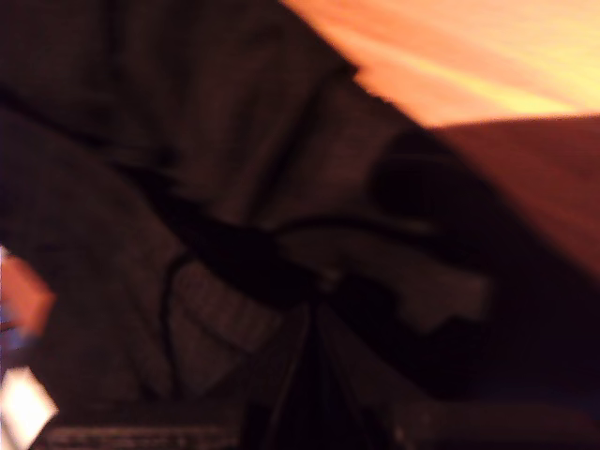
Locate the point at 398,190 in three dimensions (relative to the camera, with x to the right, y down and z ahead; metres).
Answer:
(0.033, -0.012, 0.149)

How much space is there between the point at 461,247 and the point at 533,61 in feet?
0.191

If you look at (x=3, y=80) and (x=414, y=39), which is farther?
(x=3, y=80)

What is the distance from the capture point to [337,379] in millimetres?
90

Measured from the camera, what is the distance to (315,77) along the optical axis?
0.532 feet

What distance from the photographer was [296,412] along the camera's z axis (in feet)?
0.330

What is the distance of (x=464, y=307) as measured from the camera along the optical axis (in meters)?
0.139

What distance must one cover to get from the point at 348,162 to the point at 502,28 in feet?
0.208

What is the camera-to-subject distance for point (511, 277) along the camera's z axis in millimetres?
131

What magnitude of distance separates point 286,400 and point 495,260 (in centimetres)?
8.2

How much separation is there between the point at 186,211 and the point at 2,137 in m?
0.162

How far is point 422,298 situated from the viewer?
0.145m

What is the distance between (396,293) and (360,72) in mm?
80

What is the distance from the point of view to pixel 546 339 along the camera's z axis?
126mm

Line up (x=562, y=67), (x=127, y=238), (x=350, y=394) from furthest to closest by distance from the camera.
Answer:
(x=127, y=238) > (x=562, y=67) > (x=350, y=394)

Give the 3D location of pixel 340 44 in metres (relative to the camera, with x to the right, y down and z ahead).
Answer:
(0.013, -0.066, 0.157)

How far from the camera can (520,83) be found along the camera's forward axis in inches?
4.91

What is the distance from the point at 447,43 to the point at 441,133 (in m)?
0.028

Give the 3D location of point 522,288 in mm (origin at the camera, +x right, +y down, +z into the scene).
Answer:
(66, 19, 130)

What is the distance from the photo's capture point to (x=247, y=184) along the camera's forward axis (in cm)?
18.2

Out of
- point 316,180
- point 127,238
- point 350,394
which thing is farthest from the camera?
point 127,238

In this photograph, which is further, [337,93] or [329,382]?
[337,93]

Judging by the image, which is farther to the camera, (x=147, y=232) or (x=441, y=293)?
(x=147, y=232)
